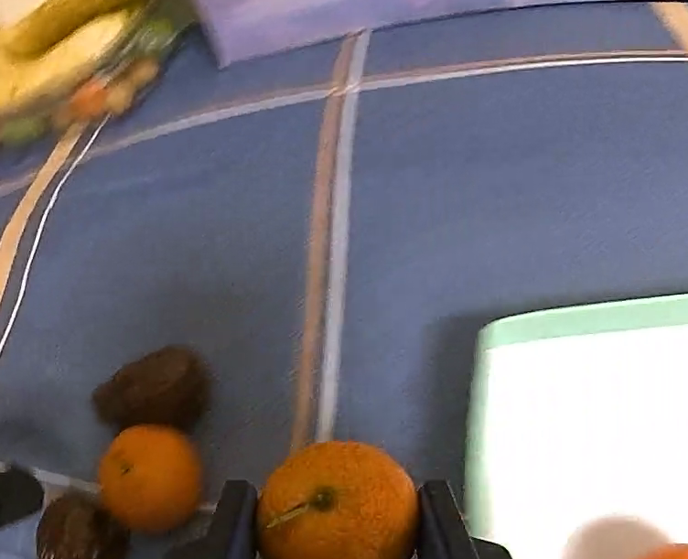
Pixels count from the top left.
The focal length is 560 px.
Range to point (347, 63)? 326 millimetres
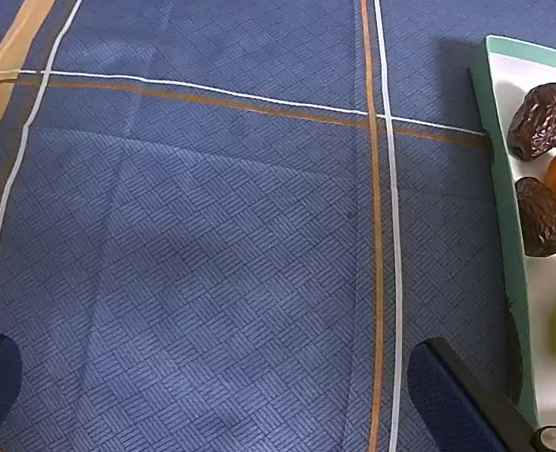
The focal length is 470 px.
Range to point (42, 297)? 199 millimetres
